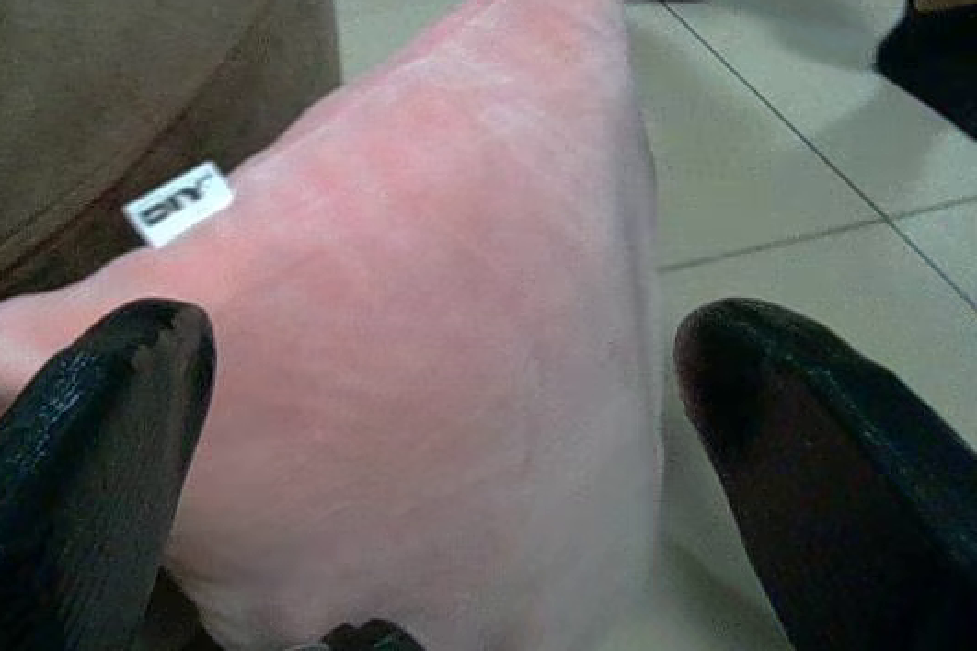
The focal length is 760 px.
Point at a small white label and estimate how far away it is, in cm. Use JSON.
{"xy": [181, 201], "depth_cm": 22.9}
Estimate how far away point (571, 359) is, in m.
0.281
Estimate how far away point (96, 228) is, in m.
0.266
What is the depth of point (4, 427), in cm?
6.8
